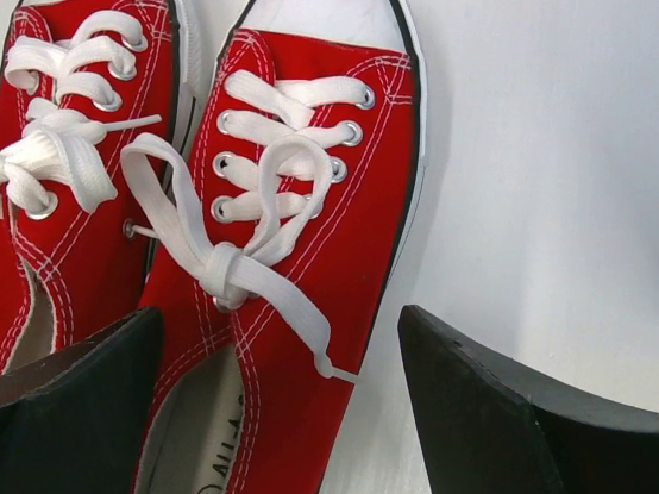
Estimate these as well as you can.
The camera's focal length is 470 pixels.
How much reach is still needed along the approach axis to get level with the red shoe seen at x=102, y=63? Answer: 0.078m.
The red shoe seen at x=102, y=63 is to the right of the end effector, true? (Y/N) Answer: N.
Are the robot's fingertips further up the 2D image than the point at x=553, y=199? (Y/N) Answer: N.
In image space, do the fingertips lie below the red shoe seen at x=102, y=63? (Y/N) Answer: Y.
